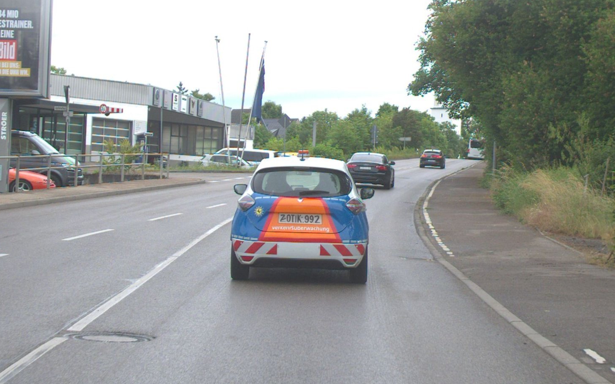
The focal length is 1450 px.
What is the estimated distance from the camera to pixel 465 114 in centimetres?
7630

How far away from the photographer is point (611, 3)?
41.0 meters

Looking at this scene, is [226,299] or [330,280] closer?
[226,299]

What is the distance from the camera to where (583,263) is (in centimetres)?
2166

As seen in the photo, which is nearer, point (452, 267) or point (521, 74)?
point (452, 267)

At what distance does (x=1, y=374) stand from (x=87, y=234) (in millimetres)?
14029

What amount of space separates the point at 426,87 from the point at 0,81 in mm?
37103

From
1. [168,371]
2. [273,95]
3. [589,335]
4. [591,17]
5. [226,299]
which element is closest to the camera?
[168,371]

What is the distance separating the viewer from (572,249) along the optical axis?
2470 cm

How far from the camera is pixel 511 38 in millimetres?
45010

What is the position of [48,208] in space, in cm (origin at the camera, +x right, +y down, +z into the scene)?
(-533, 34, 2970)

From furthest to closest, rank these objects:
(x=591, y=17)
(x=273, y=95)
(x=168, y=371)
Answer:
(x=273, y=95)
(x=591, y=17)
(x=168, y=371)

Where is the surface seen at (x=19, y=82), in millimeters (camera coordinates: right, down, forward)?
(-7603, -2868, 38099)

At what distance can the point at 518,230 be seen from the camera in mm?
29548

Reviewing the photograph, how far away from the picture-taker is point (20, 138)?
3802cm

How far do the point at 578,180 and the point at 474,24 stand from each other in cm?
1157

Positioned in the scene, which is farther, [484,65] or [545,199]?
[484,65]

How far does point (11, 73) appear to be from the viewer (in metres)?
38.0

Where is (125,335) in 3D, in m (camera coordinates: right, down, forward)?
(-1.53, 1.20, 12.18)

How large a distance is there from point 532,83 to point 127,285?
87.4 feet

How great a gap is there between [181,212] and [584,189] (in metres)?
9.01

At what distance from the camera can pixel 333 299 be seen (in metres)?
15.8

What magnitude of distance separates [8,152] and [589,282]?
2293 cm
